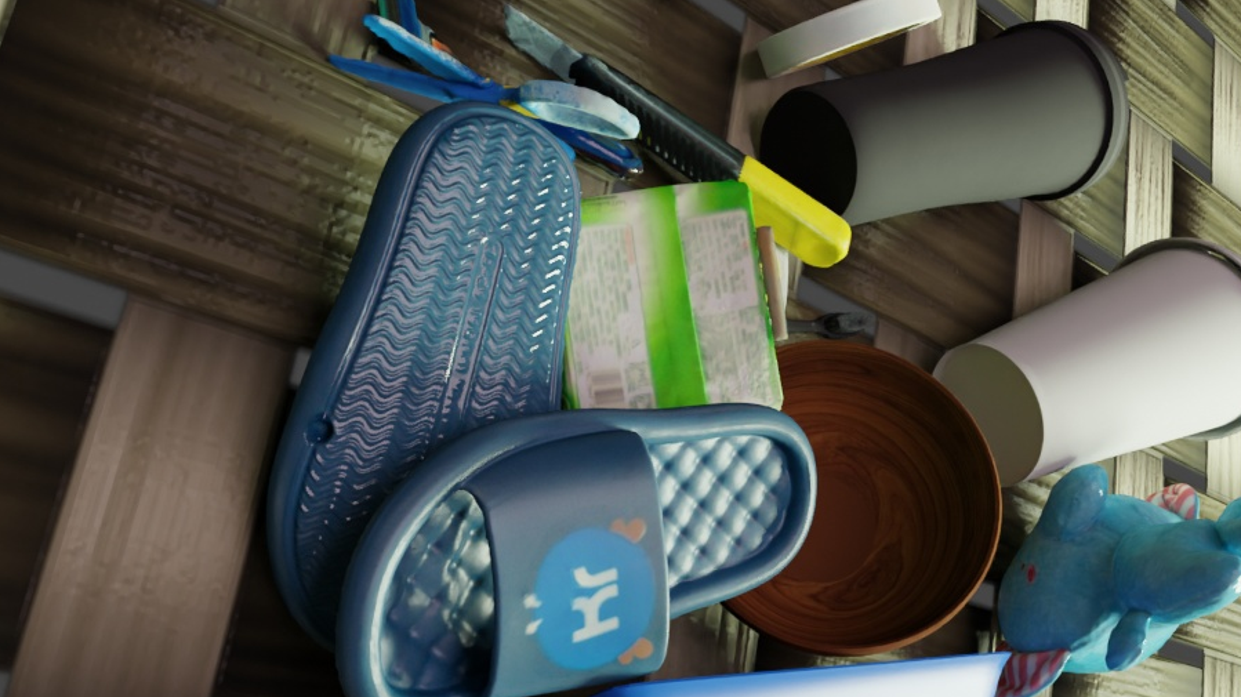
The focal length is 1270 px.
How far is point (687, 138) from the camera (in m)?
0.57
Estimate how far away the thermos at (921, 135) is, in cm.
69.5
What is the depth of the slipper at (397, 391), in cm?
47.2
